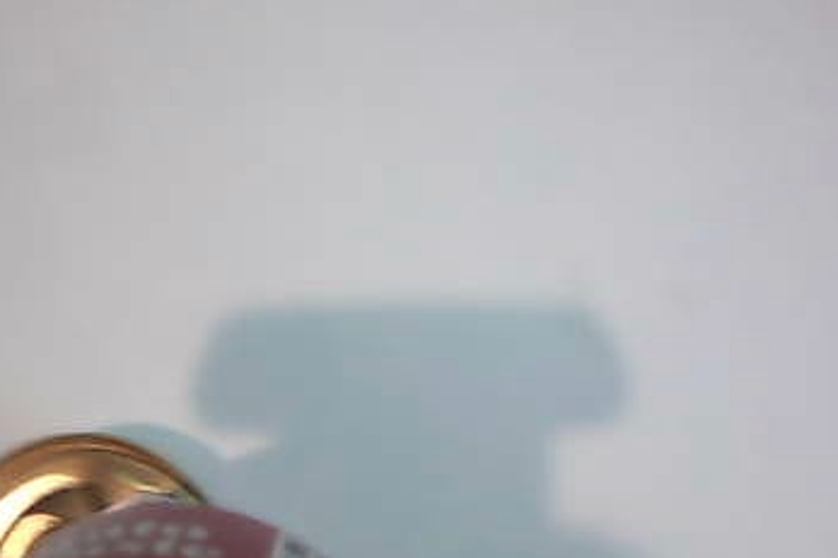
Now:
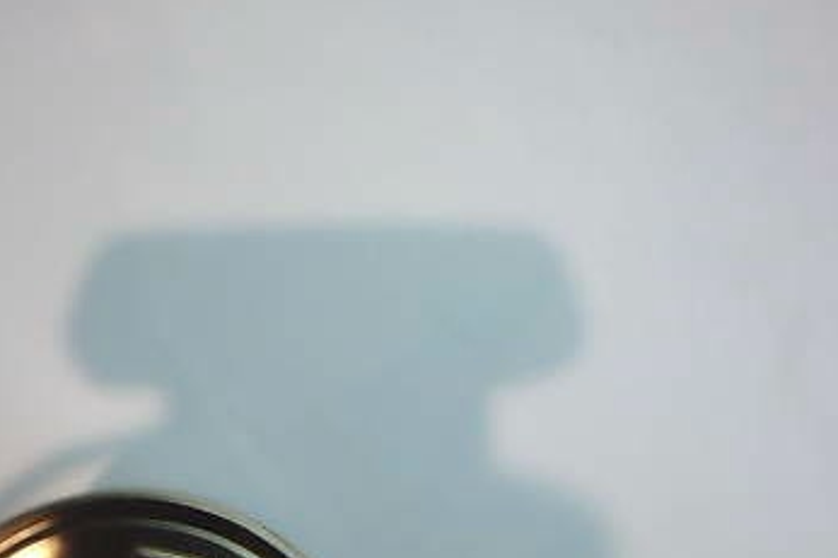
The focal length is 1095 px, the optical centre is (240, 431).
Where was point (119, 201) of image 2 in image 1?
[43, 230]
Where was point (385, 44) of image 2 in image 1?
[243, 92]
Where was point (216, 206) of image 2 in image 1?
[118, 227]
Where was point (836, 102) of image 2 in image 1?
[601, 107]
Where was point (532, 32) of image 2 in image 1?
[357, 73]
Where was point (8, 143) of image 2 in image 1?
out of view
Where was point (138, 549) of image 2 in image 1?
moved
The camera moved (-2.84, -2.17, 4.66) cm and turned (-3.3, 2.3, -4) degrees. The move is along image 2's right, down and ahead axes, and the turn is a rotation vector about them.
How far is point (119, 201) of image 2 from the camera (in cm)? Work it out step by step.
In image 1: (43, 230)
Lens distortion: small
With the camera's turn undone = (43, 230) rotated by (3.3, -2.3, 4) degrees = (12, 147)
Shift in x = 12 - 119 = -107 px
Pixels from centre = 12 - 240 = -228 px
Depth = (focal length * move right - pixels from centre * move ahead) / shift = (1095 * (-2.84) - (-228) * 4.66) / (-107) = (-3109.8 - (-1062.48)) / (-107) = -2047.32 / (-107) = 19.1 cm
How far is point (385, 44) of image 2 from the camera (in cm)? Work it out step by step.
In image 1: (243, 92)
Lens distortion: small
With the camera's turn undone = (243, 92) rotated by (3.3, -2.3, 4) degrees = (225, 21)
Shift in x = 225 - 385 = -160 px
Pixels from centre = 225 - 240 = -15 px
Depth = (focal length * move right - pixels from centre * move ahead) / shift = (1095 * (-2.84) - (-15) * 4.66) / (-160) = (-3109.8 - (-69.9)) / (-160) = -3039.9 / (-160) = 19.0 cm
